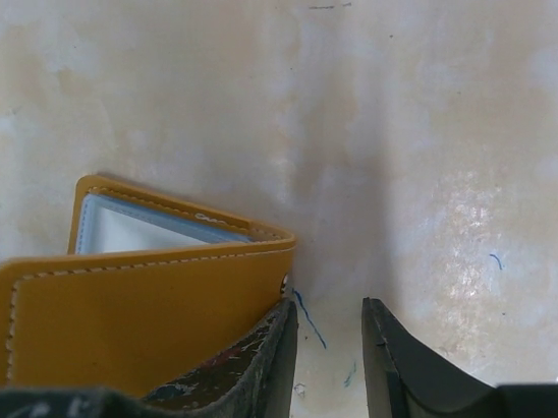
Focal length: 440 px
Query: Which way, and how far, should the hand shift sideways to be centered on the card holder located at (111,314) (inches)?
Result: 1.9 in left.
